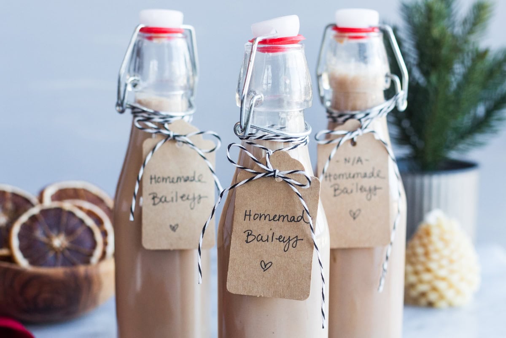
- Please tell me whether the white ceramic planter seen at 442,195 or the kraft paper gift tag seen at 272,235 is farther from the camera.
= white ceramic planter
- Any idea how wide the white ceramic planter seen at 442,195 is? (Unit: inches)
= 2.7
- Would the kraft paper gift tag seen at 272,235 make it through a 1 inch-wide passage? (Y/N)
= N
- How wide is the twine bow seen at 164,130, for grasping purposes? (Unit: inches)
= 2.1
